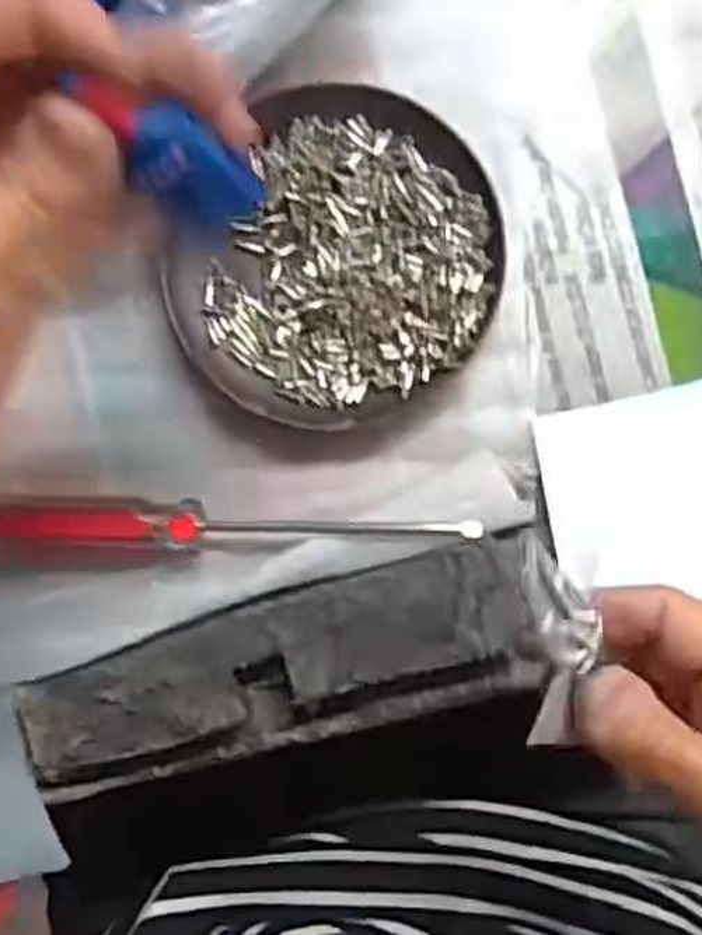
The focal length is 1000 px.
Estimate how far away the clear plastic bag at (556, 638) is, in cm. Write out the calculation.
Edge pixels: (536, 532), (543, 747)
True span: about 5.6 cm
Apparent span = sqrt((543 - 536)^2 + (747 - 532)^2) = 215 px
Distance = focal length * true span / apparent span = 1000 * 5.6 / 215 = 26.0 cm
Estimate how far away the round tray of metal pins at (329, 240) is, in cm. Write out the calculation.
Edge pixels: (332, 84), (332, 430)
True span: about 12.3 cm
Apparent span = 430 - 84 = 346 px
Distance = focal length * true span / apparent span = 1000 * 12.3 / 346 = 35.5 cm
